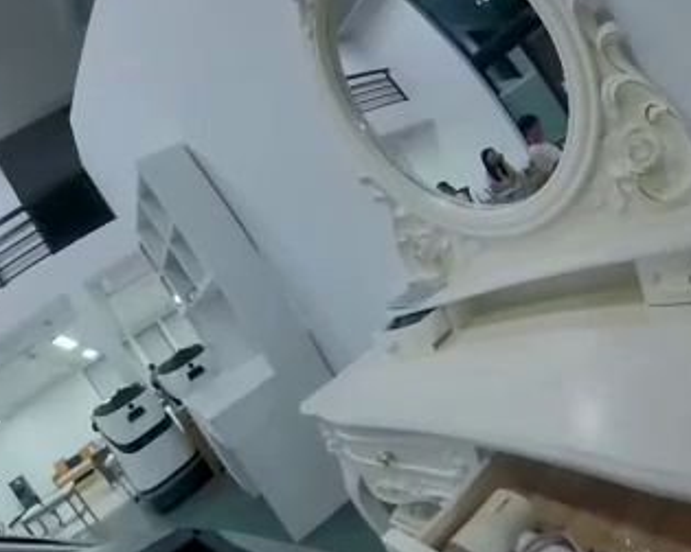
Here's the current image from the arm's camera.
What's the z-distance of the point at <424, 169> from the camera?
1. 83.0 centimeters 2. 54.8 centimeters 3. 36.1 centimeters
1.
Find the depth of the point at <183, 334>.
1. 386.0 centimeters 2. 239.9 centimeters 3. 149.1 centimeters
1.
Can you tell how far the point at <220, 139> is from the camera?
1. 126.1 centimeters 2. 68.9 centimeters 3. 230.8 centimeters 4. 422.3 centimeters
1.
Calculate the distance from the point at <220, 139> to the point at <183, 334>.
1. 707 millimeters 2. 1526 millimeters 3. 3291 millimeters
3.
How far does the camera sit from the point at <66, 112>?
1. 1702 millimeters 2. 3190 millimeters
2.
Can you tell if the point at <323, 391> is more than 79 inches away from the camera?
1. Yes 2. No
2.
